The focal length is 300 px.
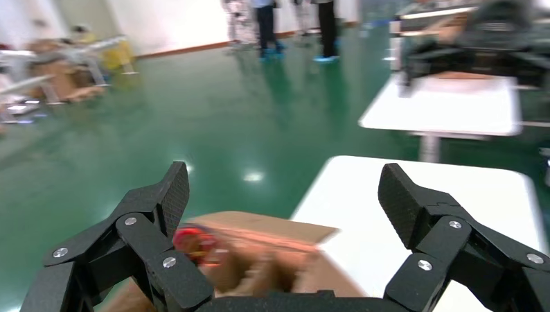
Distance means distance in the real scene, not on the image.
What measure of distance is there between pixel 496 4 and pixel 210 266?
21.67 inches

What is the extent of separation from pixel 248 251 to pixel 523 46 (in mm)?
468

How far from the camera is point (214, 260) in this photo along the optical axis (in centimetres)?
50.4

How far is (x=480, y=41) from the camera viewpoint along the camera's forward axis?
355 mm

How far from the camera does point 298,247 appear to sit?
1.621 ft

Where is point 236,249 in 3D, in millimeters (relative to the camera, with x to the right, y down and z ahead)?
(-67, 163, 525)

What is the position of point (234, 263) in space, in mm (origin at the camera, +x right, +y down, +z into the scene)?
(-72, 190, 532)

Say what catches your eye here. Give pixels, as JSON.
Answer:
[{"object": "box", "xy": [264, 261]}]

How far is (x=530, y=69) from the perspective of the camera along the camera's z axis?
31.7 cm

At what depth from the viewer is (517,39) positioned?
13.60 inches

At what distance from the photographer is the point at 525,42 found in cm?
34.0

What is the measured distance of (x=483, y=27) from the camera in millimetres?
368

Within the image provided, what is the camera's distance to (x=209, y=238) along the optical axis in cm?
52.5
